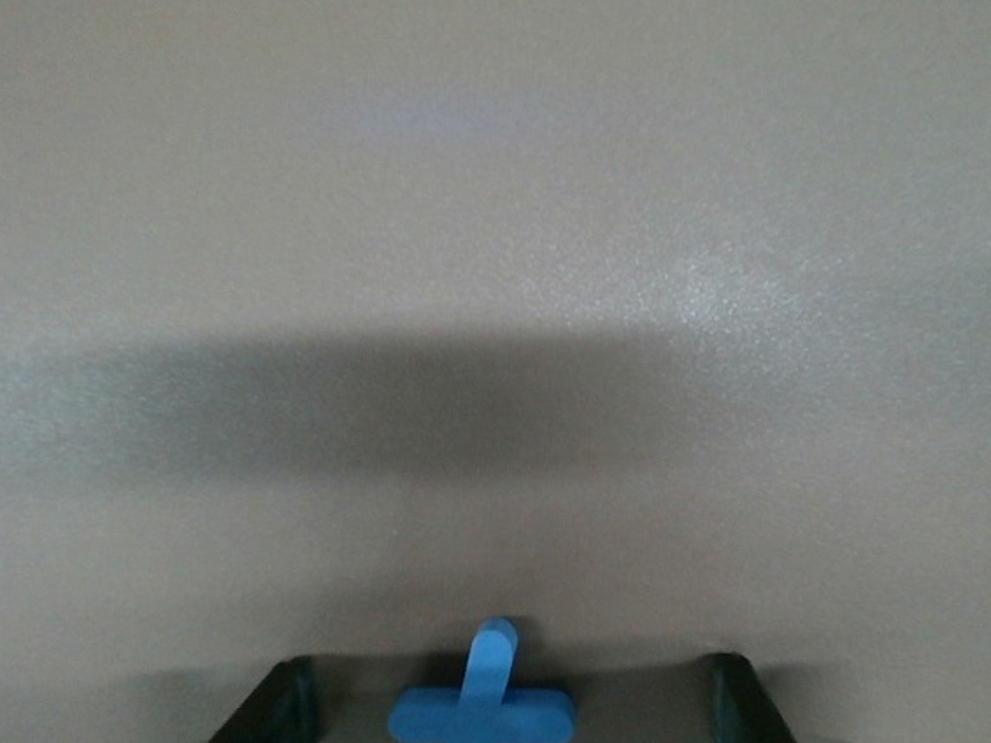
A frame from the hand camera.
### how much left or right till im lined up with the blue letter at pixel (479, 715)
(Unit: inches)
left: 0.2

